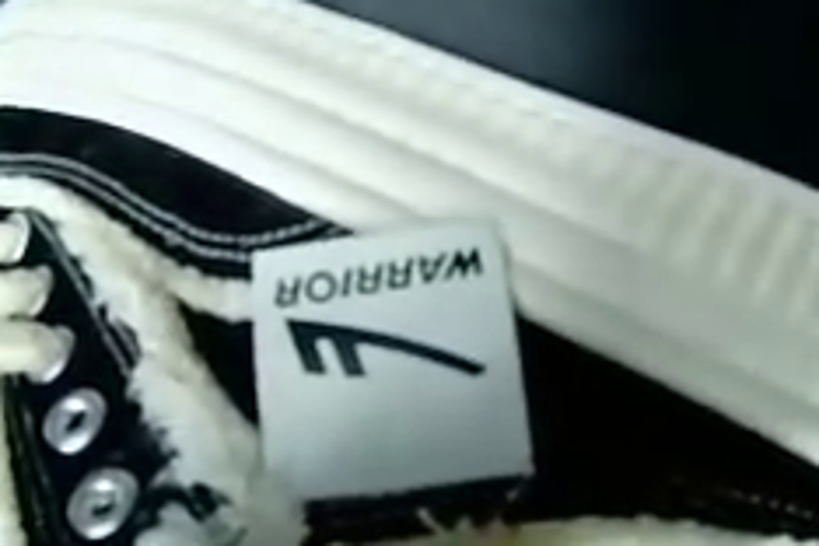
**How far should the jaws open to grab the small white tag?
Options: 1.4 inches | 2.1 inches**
1.4 inches

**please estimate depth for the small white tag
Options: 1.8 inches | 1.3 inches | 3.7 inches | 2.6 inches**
3.7 inches

